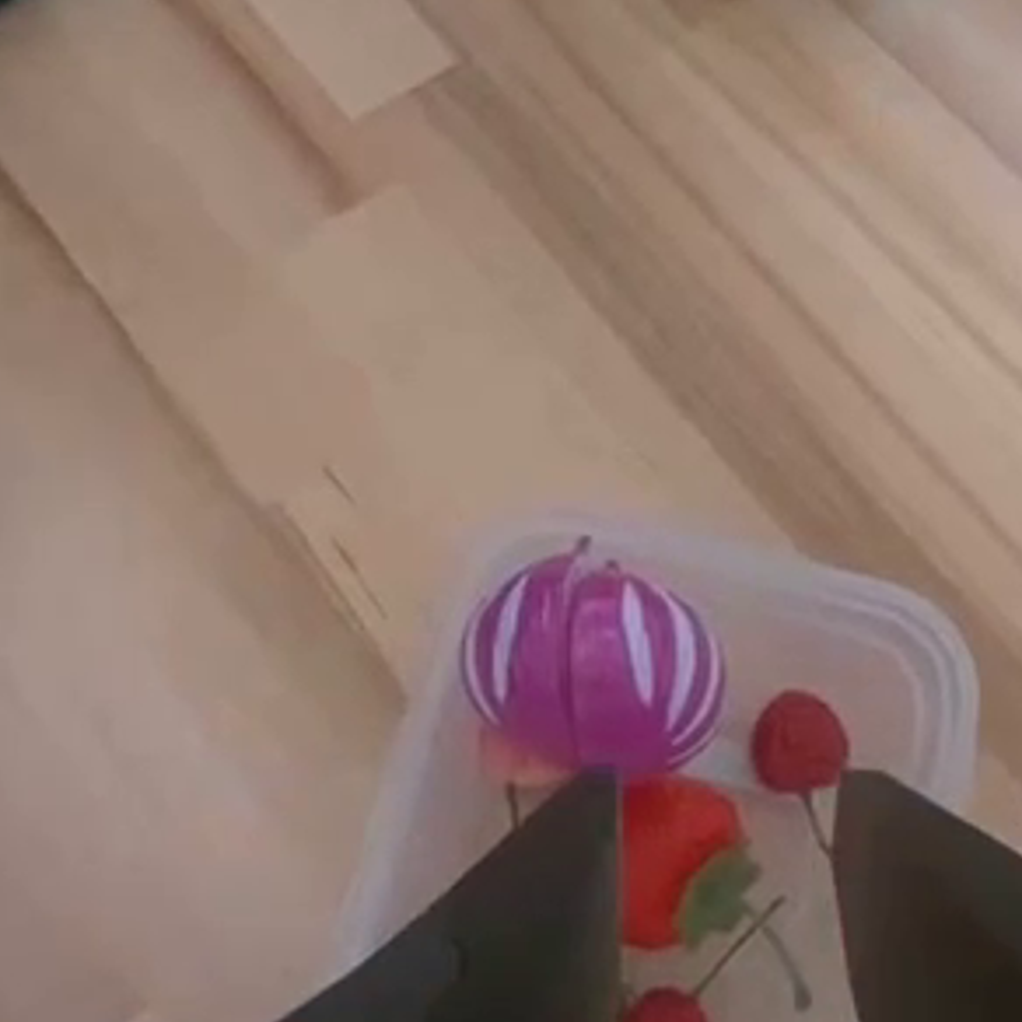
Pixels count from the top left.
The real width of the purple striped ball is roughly 5.4 cm.
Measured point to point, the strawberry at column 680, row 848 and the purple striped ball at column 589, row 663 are 5.8 cm apart.
